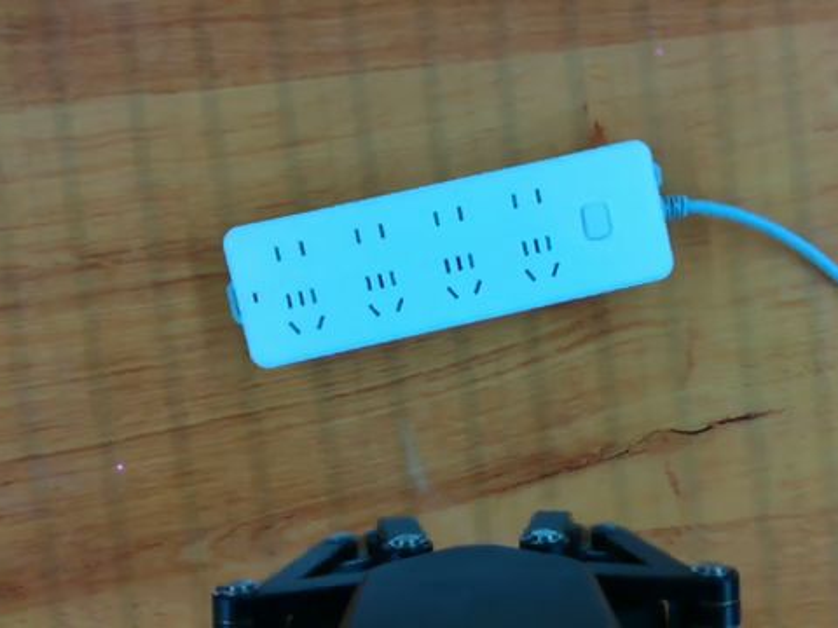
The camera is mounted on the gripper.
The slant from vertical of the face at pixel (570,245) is 89 deg.
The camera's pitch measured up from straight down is 2 deg.
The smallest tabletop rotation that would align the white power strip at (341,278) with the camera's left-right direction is 13 deg.
